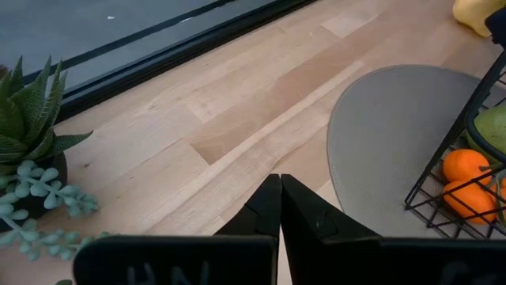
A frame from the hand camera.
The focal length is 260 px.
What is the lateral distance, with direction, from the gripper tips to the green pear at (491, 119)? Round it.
Right by 25 cm.
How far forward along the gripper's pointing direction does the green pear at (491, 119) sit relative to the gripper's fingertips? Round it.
17 cm.
